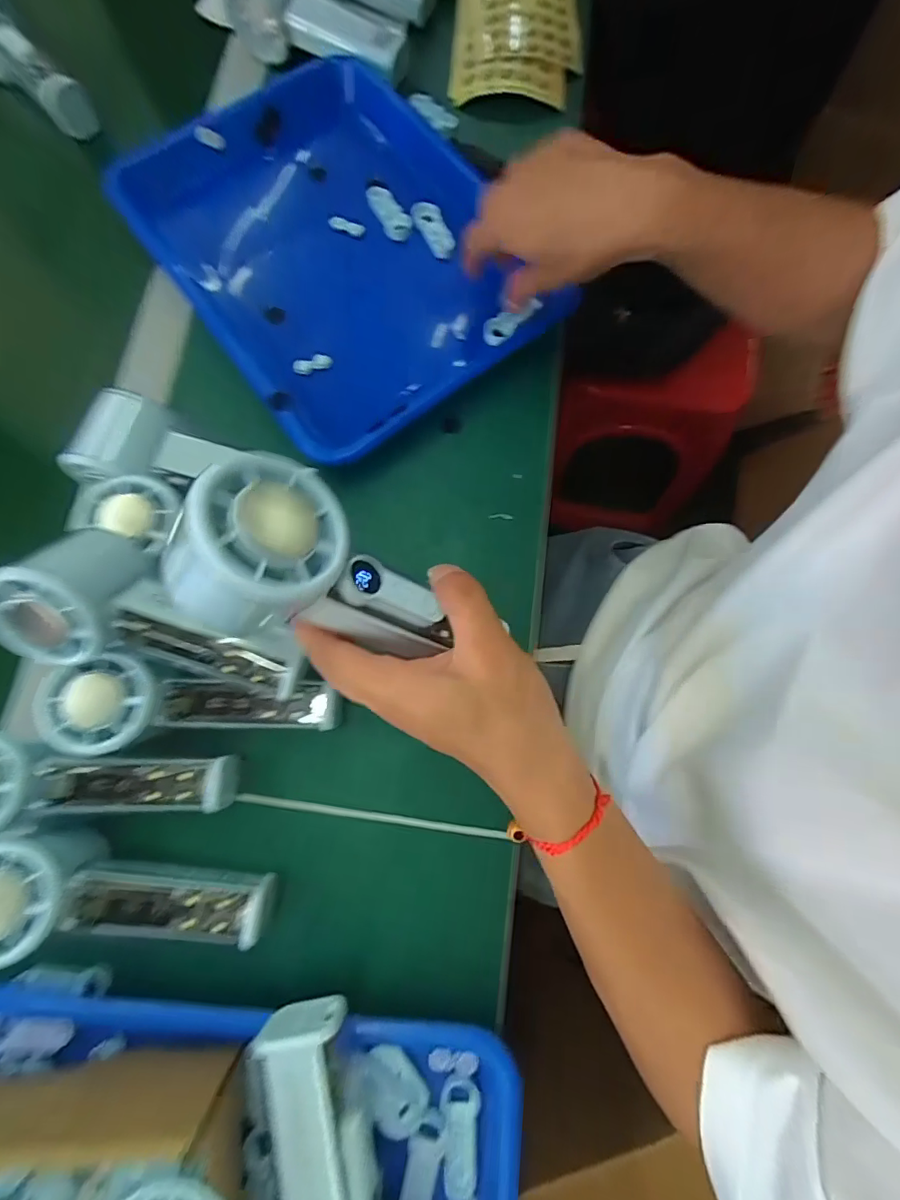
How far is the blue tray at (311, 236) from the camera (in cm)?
39.4
